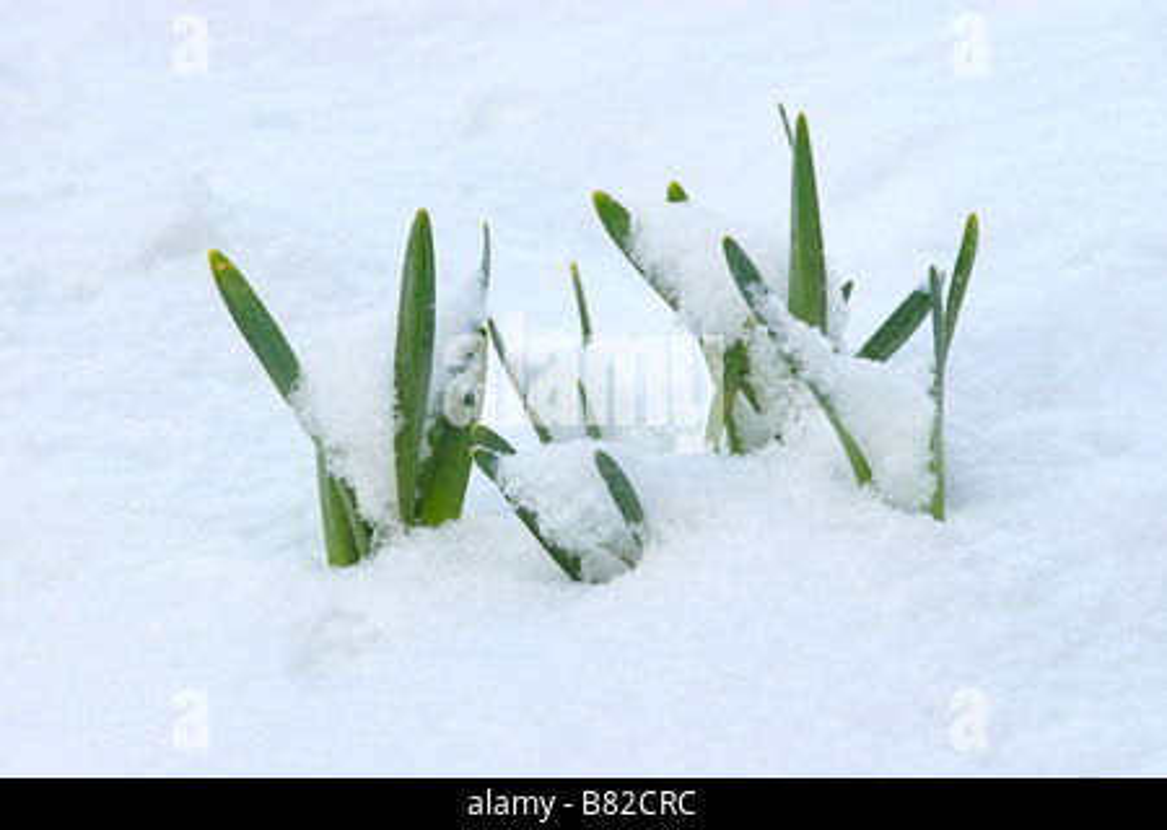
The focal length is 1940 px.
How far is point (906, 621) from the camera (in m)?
0.486
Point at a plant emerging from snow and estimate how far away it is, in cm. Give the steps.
Pixel: (792, 328)
Opposite edges: (600, 193), (942, 447)
Size in pixels = sqrt((942 - 600)**2 + (447 - 193)**2) = 426 px
True size ~ 11.8 cm
Distance = focal length * true size / size in pixels = 1940 * 11.8 / 426 = 53.7 cm
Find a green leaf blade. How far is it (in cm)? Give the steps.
Pixel: (413, 361)
Opposite edges: (405, 525), (421, 211)
Size in pixels = sqrt((421 - 405)**2 + (525 - 211)**2) = 314 px
True size ~ 8.4 cm
Distance = focal length * true size / size in pixels = 1940 * 8.4 / 314 = 51.9 cm
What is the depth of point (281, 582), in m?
0.533
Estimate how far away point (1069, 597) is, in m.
0.493
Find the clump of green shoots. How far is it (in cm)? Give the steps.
Pixel: (807, 309)
Opposite edges: (595, 195), (942, 398)
Size in pixels = sqrt((942 - 595)**2 + (398 - 195)**2) = 402 px
True size ~ 10.9 cm
Distance = focal length * true size / size in pixels = 1940 * 10.9 / 402 = 52.6 cm
